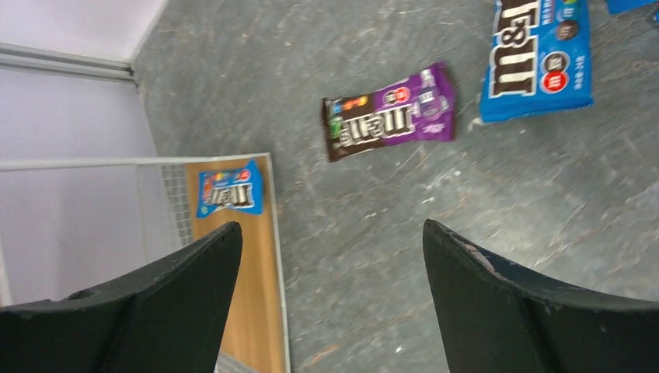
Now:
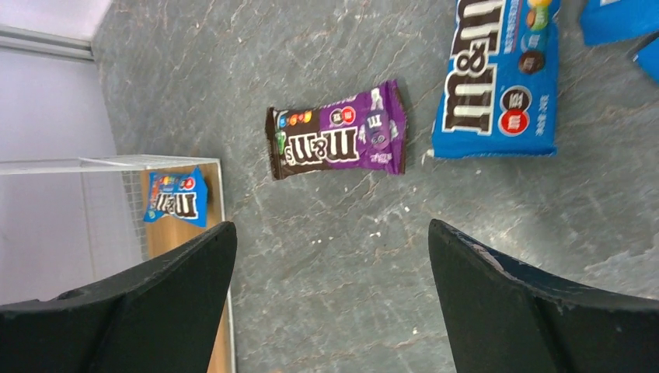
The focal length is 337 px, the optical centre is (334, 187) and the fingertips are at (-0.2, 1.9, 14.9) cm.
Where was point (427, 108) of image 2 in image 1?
[472, 83]
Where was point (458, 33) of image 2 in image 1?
[501, 14]
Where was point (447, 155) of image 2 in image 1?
[494, 119]
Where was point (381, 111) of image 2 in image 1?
[433, 88]
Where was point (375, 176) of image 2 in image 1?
[426, 147]
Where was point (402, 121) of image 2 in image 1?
[451, 95]
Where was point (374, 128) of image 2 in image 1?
[426, 103]
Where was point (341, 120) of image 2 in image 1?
[395, 100]
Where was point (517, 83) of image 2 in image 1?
[555, 49]
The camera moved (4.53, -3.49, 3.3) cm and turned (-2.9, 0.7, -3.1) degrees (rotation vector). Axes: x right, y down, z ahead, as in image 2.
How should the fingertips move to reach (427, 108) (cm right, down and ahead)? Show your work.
In image 1: (472, 83)
Lens distortion: small
With the camera's turn undone = (472, 83) rotated by (2.9, -0.7, 3.1) degrees = (475, 72)
Shift in x = 475 - 427 = 48 px
Pixels from centre = 475 - 334 = 141 px
Depth = (focal length * move right - pixels from centre * move ahead) / shift = (337 * 4.53 - 141 * 3.3) / 48 = (1526.61 - 465.3) / 48 = 1061.31 / 48 = 22.1 cm
Right of the camera = (x - centre x) * depth / focal length = (427 - 334) * 22.1 / 337 = 6.1 cm
Down from the camera = (y - centre y) * depth / focal length = (108 - 187) * 22.1 / 337 = -5.2 cm
Offset = (right, down, depth) - fingertips = (6.1, -5.2, 22.1) - (-0.2, 1.9, 14.9) = (6.3, -7.1, 7.2) cm
Between the fingers? no
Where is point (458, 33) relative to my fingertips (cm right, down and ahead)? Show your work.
In image 1: (501, 14)
Lens distortion: small
With the camera's turn undone = (501, 14) rotated by (2.9, -0.7, 3.1) degrees = (510, 3)
Shift in x = 510 - 458 = 52 px
Pixels from centre = 510 - 334 = 176 px
Depth = (focal length * move right - pixels from centre * move ahead) / shift = (337 * 4.53 - 176 * 3.3) / 52 = (1526.61 - 580.8) / 52 = 945.81 / 52 = 18.2 cm
Right of the camera = (x - centre x) * depth / focal length = (458 - 334) * 18.2 / 337 = 6.7 cm
Down from the camera = (y - centre y) * depth / focal length = (33 - 187) * 18.2 / 337 = -8.3 cm
Offset = (right, down, depth) - fingertips = (6.7, -8.3, 18.2) - (-0.2, 1.9, 14.9) = (6.9, -10.2, 3.3) cm
Between the fingers? no
